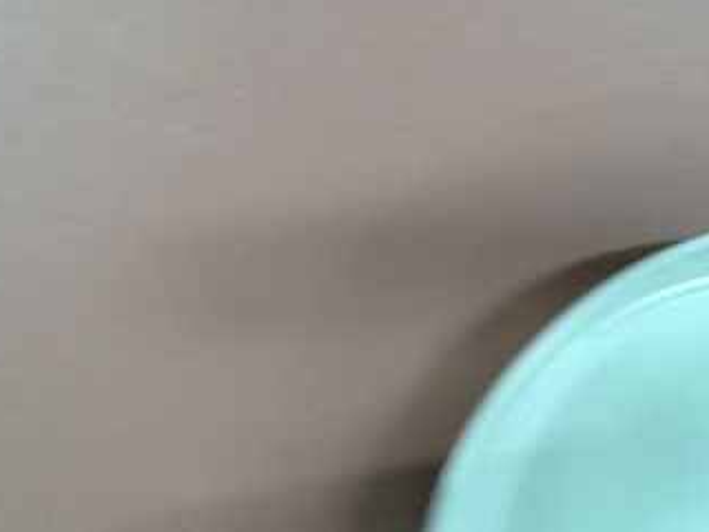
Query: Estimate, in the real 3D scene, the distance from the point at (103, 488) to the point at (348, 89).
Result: roughly 0.123 m
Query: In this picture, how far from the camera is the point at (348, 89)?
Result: roughly 0.221 m
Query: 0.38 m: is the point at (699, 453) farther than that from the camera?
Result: nope
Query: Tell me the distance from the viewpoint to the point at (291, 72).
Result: roughly 0.219 m
